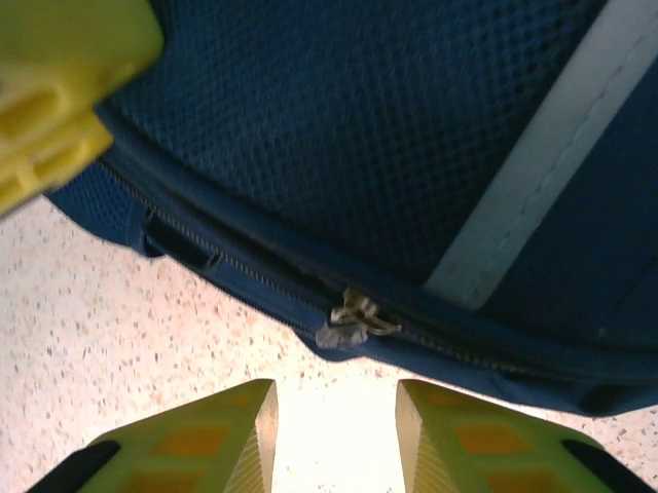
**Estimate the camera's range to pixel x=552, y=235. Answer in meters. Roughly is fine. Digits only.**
0.07

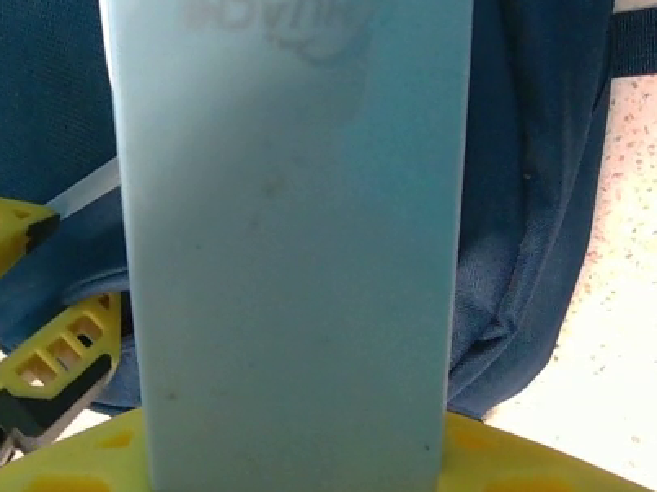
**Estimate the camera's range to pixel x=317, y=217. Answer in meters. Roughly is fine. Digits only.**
0.06

